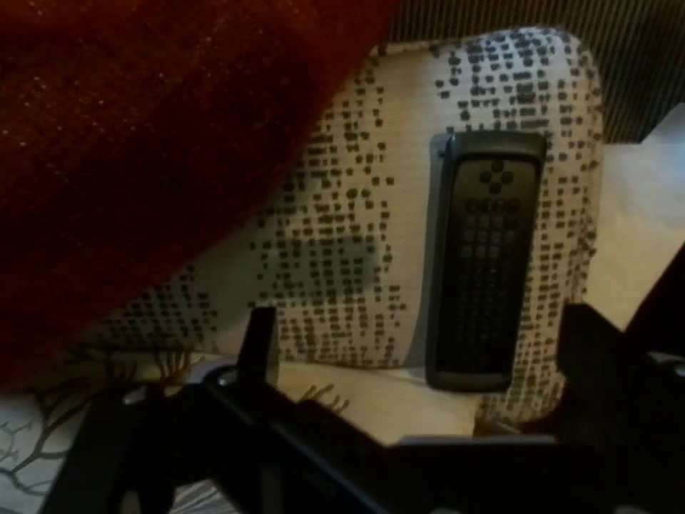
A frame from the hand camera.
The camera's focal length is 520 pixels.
- foreground pick, the spot at (340, 255) vs the spot at (90, 305): the spot at (90, 305)
- foreground pick, the spot at (134, 23) vs the spot at (323, 119): the spot at (134, 23)
- foreground pick, the spot at (40, 66) vs the spot at (530, 24): the spot at (40, 66)
- depth to the spot at (288, 383): 0.35 m
- point-to-point distance the spot at (134, 23)–the spot at (323, 119): 0.11 m
